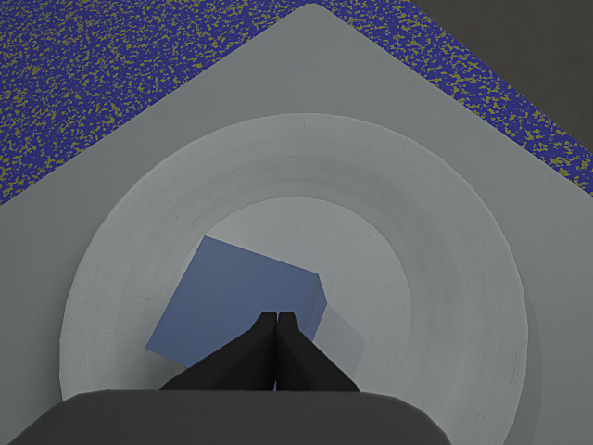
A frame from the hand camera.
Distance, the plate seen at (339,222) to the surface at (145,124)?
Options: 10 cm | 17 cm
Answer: 17 cm
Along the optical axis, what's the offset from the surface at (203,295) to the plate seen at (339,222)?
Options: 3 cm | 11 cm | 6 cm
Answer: 6 cm
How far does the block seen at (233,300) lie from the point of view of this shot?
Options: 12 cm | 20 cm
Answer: 20 cm
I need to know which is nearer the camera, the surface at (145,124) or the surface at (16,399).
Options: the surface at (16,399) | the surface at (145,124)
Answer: the surface at (16,399)
